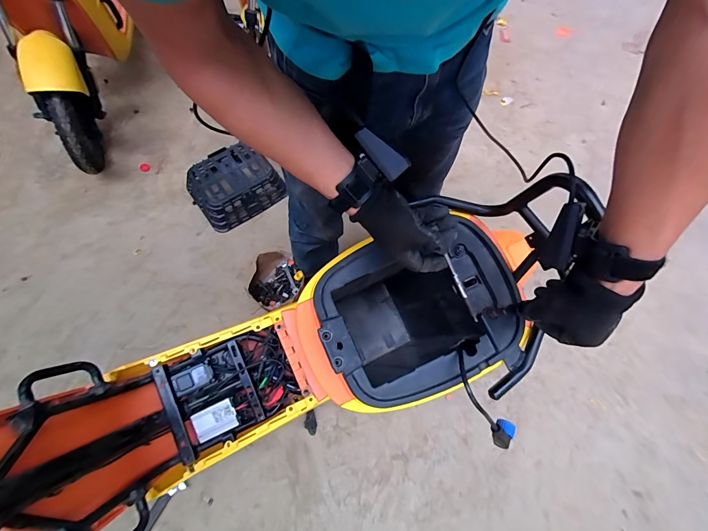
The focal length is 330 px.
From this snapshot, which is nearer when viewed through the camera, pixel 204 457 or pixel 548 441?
pixel 204 457

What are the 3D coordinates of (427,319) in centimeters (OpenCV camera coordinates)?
(14.9, 10.9, 67.0)

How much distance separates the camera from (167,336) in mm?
1074

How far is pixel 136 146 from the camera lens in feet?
4.358

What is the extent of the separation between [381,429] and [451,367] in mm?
597

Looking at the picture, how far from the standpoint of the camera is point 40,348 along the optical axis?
1.051 meters

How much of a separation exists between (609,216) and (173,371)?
2.920 feet

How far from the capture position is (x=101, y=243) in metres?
1.200

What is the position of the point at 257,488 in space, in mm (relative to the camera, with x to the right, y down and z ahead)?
(-273, 627, 938)

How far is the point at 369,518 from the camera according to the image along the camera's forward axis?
3.022 ft

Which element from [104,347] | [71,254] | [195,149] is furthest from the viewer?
[195,149]

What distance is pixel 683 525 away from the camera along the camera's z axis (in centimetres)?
93.0

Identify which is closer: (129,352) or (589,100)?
(129,352)

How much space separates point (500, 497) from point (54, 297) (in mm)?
1534

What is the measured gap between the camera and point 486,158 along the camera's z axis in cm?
139.5

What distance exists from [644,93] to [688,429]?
50.75 inches

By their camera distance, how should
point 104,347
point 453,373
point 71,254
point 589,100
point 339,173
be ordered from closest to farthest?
point 339,173 < point 453,373 < point 104,347 < point 71,254 < point 589,100

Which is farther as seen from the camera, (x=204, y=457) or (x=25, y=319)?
(x=25, y=319)

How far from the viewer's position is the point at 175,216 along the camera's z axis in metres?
1.223

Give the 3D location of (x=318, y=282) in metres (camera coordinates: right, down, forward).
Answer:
(-0.057, 0.027, 0.527)

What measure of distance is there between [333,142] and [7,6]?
124.7 cm

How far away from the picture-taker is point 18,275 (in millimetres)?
1145

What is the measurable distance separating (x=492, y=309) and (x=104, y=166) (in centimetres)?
147.4
